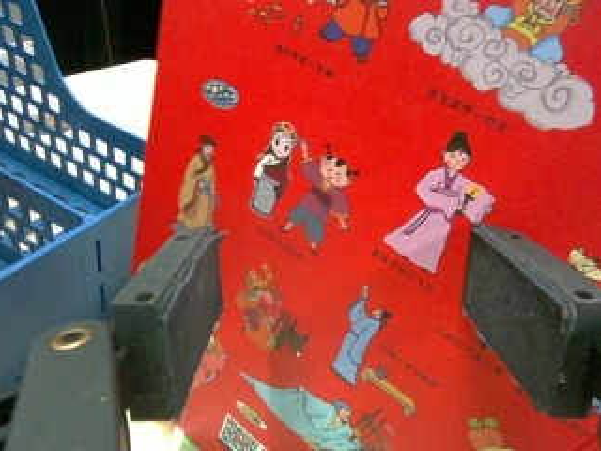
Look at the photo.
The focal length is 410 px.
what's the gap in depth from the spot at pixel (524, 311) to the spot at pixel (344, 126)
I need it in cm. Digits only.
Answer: 5.2
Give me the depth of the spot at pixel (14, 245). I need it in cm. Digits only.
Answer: 26.2
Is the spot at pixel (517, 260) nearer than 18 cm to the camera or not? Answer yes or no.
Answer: Yes
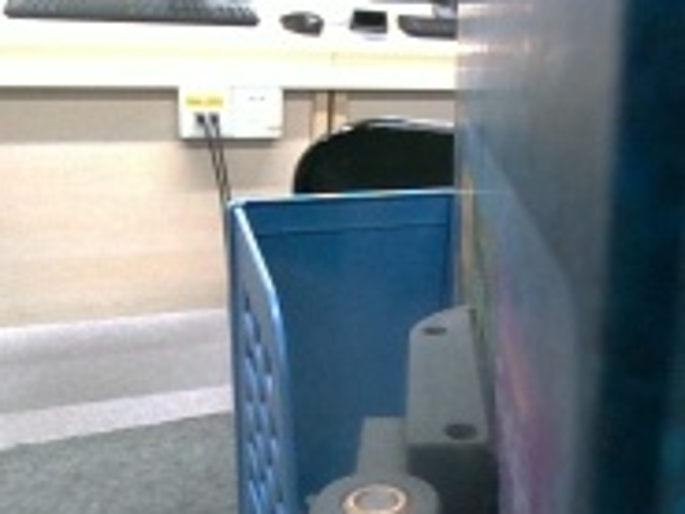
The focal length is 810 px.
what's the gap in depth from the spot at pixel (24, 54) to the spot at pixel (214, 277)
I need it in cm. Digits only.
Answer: 24.4
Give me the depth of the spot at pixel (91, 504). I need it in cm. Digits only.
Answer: 144.6
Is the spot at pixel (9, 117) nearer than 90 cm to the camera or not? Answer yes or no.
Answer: No
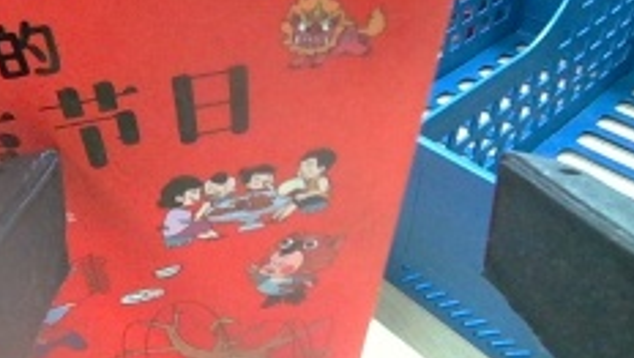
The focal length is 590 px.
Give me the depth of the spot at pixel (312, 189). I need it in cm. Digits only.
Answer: 13.9
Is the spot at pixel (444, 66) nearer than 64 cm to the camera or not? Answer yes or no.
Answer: Yes
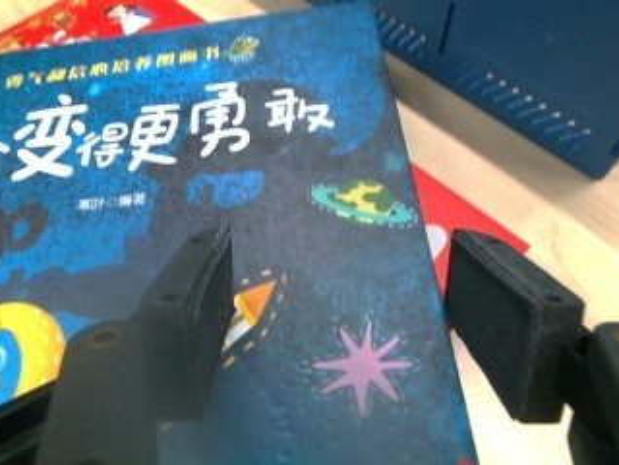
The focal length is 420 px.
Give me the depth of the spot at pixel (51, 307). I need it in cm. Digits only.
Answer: 10.3
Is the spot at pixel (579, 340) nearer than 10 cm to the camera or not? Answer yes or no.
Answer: Yes
